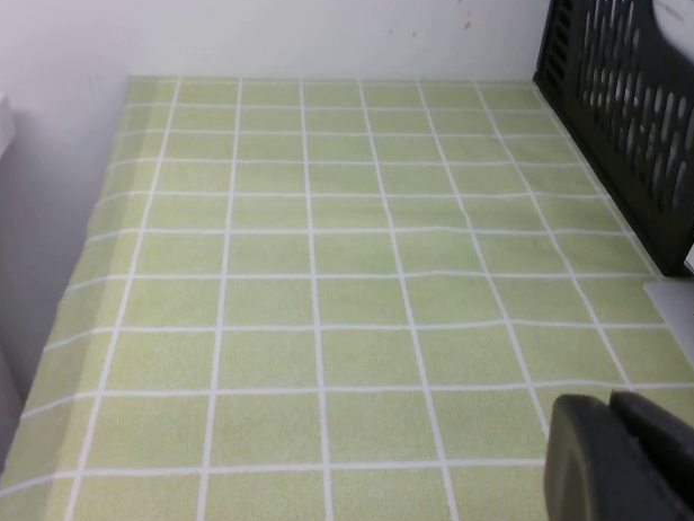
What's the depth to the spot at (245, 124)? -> 52.4cm
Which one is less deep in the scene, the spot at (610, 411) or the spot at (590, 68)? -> the spot at (610, 411)
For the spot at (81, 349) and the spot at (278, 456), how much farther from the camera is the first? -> 4.4cm
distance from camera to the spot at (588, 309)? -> 37.5cm
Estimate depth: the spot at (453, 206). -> 45.0cm
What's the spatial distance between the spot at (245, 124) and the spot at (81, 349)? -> 24.6cm
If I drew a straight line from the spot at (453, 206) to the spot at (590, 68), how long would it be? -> 16.5cm
